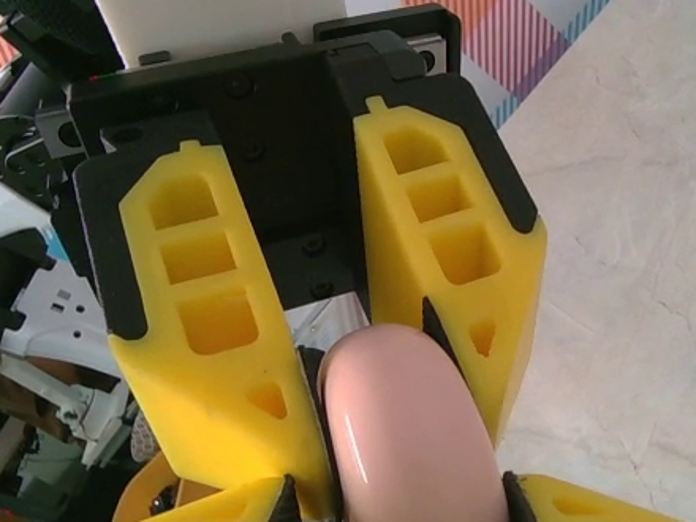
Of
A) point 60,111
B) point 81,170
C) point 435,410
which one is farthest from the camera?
point 60,111

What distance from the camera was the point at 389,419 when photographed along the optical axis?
7.9 cm

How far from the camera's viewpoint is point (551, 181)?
1.897 feet

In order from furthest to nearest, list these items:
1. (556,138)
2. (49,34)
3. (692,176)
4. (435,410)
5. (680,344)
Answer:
(556,138), (692,176), (680,344), (49,34), (435,410)

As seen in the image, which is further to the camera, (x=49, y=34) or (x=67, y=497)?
(x=67, y=497)

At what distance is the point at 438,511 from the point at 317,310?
2.623 ft

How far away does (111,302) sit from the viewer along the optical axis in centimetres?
9.7

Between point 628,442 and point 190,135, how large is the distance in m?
0.367

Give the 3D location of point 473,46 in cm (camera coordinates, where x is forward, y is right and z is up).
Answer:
(70.9, 14.5, 24.6)

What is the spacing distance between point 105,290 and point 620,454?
377mm

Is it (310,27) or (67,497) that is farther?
(67,497)

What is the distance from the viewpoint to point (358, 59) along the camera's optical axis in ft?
0.420

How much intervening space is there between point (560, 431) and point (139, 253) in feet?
1.316

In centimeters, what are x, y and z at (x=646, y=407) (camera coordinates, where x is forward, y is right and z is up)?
(38.6, 19.3, -9.5)

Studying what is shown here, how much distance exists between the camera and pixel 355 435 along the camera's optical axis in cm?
8.1

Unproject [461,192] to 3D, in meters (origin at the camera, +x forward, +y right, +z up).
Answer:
(0.111, 0.021, 0.012)

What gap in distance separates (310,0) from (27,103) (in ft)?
0.490

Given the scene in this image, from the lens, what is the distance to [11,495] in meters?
3.359

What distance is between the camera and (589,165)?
0.543 metres

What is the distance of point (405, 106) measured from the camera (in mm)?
120

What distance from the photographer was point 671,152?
47.0cm

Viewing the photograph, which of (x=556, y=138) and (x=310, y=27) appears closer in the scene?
(x=310, y=27)
